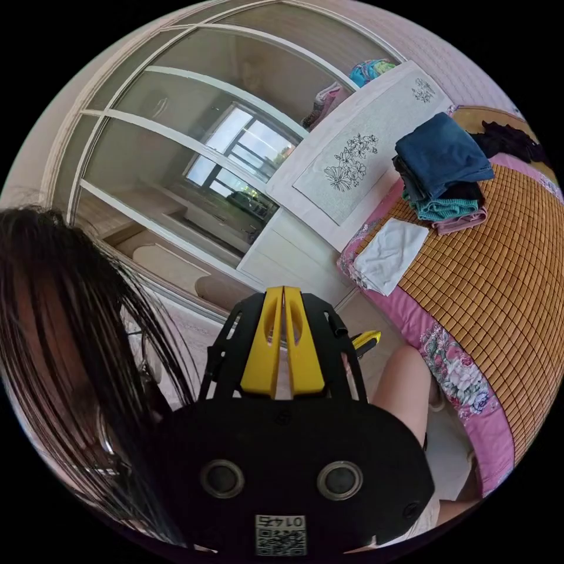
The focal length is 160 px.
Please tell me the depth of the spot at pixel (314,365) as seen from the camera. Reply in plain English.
The spot at pixel (314,365) is at a depth of 6.6 cm.
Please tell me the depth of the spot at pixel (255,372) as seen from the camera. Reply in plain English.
The spot at pixel (255,372) is at a depth of 6.3 cm.
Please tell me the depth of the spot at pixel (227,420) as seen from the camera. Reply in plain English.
The spot at pixel (227,420) is at a depth of 4.2 cm.
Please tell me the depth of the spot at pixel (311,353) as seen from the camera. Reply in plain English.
The spot at pixel (311,353) is at a depth of 7.0 cm.
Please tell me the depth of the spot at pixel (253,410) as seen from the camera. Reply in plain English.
The spot at pixel (253,410) is at a depth of 4.6 cm.
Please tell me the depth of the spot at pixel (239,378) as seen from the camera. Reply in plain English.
The spot at pixel (239,378) is at a depth of 6.1 cm.
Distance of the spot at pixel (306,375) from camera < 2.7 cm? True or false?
false
